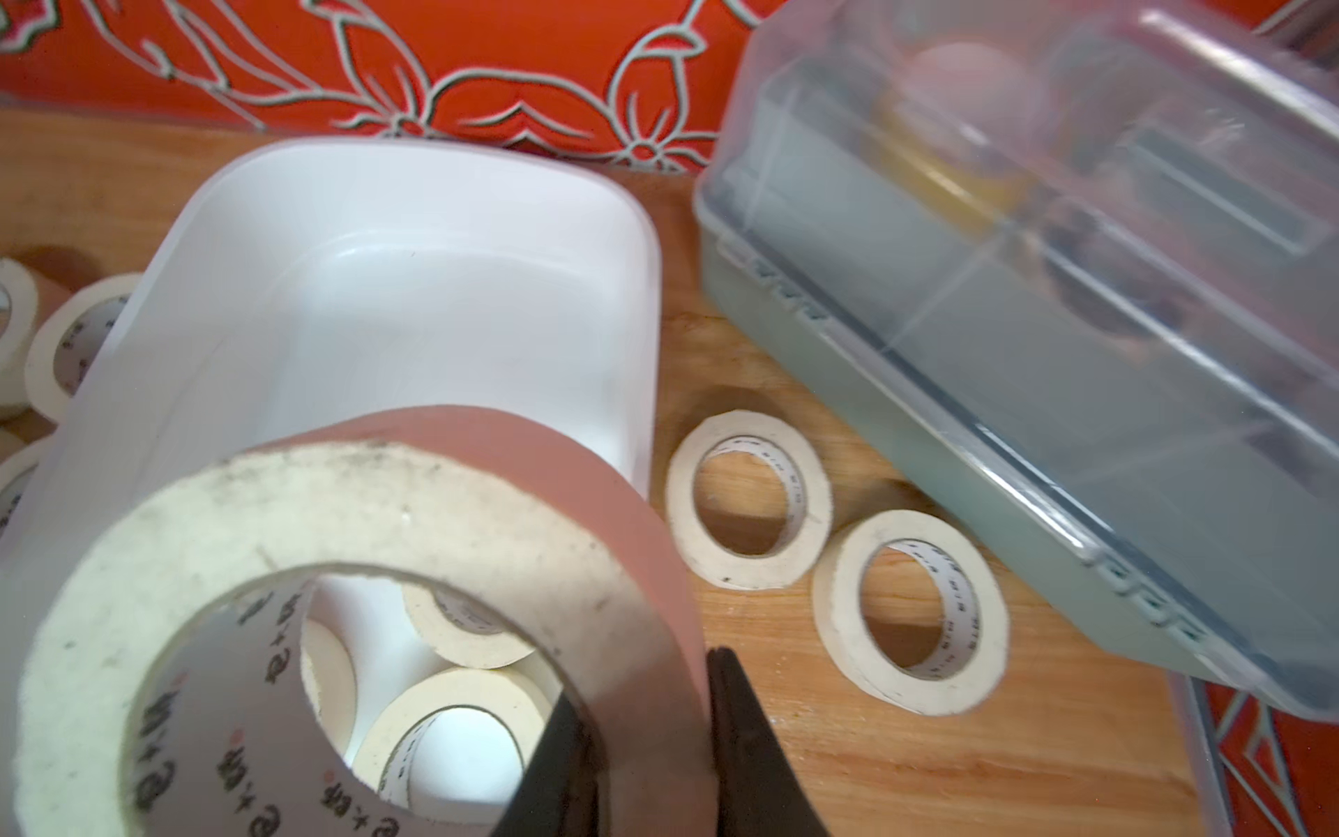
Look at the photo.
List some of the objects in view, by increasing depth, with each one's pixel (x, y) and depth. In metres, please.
- clear lidded plastic box: [1091, 249]; 0.191 m
- white plastic tray: [307, 284]; 0.402 m

